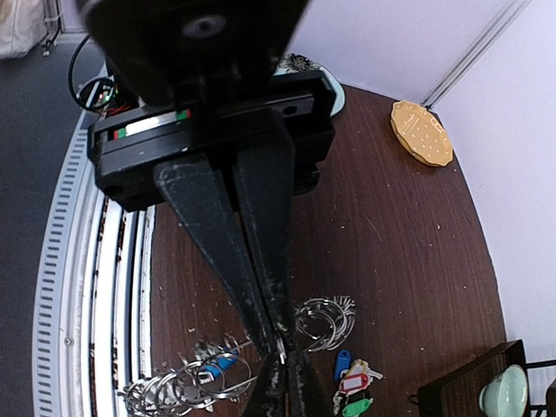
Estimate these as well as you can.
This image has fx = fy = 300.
The estimated depth of the blue-tagged key at x=216, y=365 from the camera is 31.8 centimeters.
The estimated depth of the point at x=125, y=220 from the camera is 35.9 centimeters.
The estimated depth of the point at x=459, y=215 from the camera is 58.9 centimeters.
The estimated depth of the point at x=198, y=163 from the camera is 9.1 centimeters.
